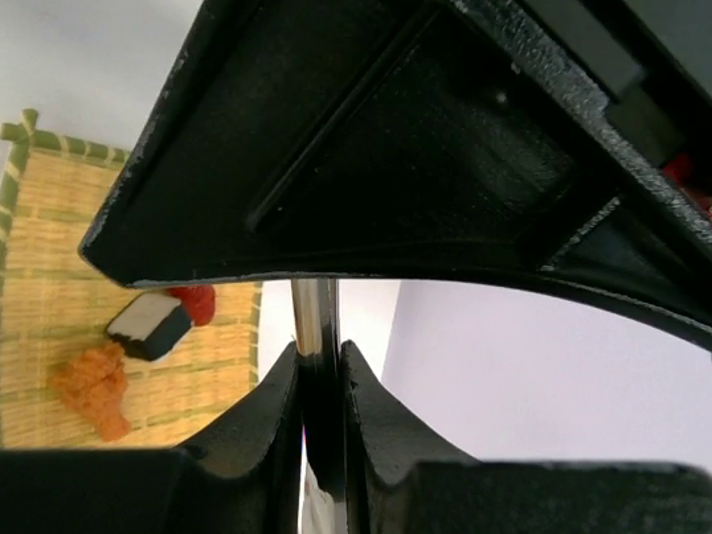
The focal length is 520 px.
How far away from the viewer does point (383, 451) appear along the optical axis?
75 mm

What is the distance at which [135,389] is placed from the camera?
34.4cm

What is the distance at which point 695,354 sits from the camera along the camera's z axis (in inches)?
19.60

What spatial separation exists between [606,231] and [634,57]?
25mm

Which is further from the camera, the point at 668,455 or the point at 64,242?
the point at 668,455

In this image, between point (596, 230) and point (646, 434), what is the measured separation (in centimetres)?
51.5

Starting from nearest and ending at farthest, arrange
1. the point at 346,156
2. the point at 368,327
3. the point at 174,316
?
the point at 346,156 → the point at 174,316 → the point at 368,327

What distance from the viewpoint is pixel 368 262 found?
0.089 meters

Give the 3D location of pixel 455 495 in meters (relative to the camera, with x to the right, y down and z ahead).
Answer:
(0.006, 0.015, 0.033)

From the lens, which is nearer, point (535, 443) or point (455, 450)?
point (455, 450)

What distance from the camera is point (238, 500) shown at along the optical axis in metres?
0.045

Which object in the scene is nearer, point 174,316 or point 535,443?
point 174,316

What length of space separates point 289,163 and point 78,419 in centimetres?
29.1

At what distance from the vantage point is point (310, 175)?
8.5 cm

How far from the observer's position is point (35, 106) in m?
0.280

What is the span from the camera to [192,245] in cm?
9.3

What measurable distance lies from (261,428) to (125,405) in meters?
0.296

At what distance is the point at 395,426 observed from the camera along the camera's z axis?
8.7cm

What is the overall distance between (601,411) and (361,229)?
1.720 feet

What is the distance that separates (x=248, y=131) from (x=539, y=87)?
0.143ft

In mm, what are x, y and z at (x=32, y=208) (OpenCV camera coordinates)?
(-176, -32, 274)

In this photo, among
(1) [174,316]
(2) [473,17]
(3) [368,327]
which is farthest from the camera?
(3) [368,327]

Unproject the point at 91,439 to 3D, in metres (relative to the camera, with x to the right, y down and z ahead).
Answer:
(-0.166, 0.109, 0.314)
